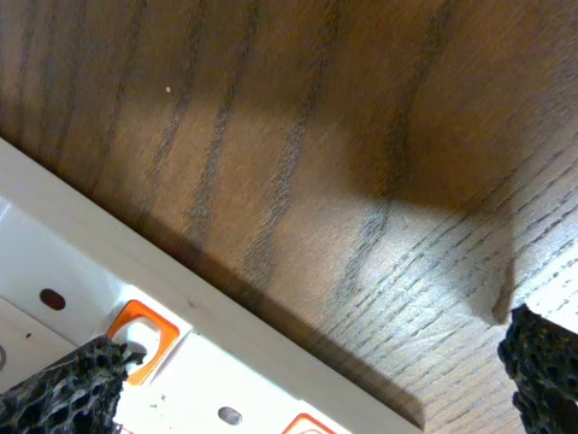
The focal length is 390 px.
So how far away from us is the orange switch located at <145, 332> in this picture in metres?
0.099 meters
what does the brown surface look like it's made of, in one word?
wood
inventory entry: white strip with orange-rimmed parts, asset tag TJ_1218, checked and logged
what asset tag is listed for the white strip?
the asset tag listed is TJ_1218.
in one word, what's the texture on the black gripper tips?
dimpled
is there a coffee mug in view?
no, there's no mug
